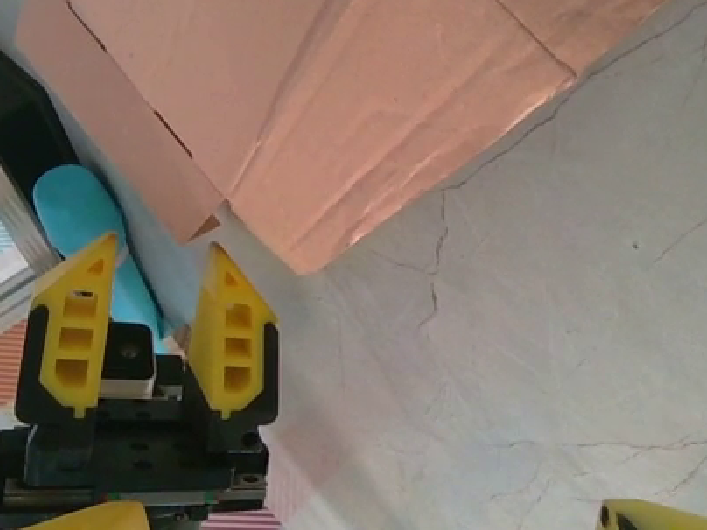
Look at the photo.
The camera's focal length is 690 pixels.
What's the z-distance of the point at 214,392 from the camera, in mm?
I'd say 247 millimeters.
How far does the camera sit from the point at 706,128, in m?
About 0.109 meters.
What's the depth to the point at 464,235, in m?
It's 0.176 meters away.
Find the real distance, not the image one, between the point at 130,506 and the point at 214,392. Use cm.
Roughly 16.2 centimeters in a straight line.
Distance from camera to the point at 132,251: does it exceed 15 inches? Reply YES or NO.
YES
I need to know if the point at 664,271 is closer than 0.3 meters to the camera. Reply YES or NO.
YES
